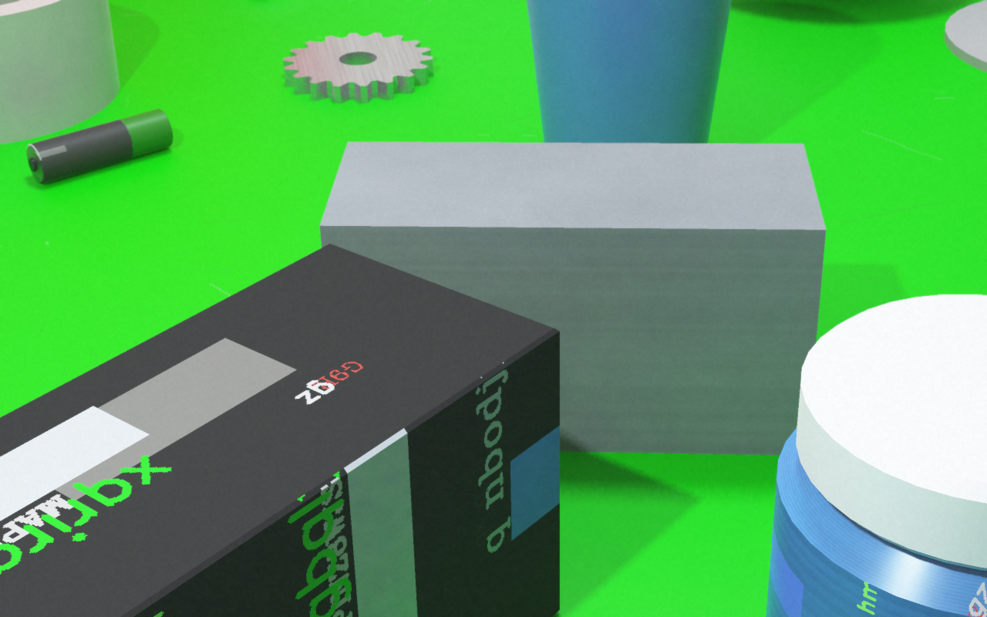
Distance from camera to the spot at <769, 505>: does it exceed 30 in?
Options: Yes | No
No
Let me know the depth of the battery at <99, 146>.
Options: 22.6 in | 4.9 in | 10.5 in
22.6 in
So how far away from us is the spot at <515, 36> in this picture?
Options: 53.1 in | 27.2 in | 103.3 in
27.2 in
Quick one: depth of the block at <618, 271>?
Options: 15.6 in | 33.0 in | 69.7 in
15.6 in
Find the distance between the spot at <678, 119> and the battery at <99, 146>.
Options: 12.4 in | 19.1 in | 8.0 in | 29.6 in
8.0 in
